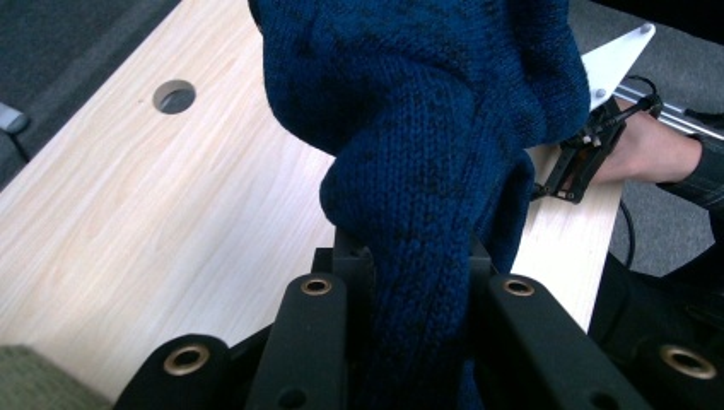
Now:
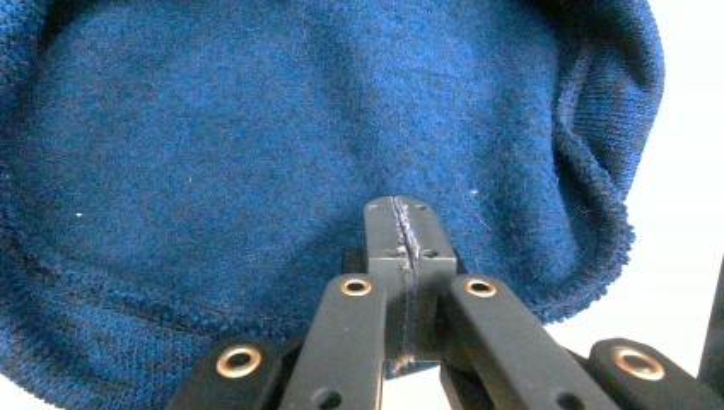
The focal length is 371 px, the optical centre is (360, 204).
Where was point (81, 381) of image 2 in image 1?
out of view
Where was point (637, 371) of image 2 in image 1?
on the gripper
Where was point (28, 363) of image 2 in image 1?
out of view
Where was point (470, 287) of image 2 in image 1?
on the gripper
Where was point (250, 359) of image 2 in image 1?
on the gripper
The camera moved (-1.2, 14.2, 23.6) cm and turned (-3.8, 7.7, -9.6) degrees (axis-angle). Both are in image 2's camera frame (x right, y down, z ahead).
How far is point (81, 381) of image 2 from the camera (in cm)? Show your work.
Same point in image 1: out of view, so can't triangulate
Estimated depth ≈ 8.8 cm
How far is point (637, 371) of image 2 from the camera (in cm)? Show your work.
Same point in image 1: it moves with the camera, so can't triangulate
Estimated depth ≈ 5.4 cm
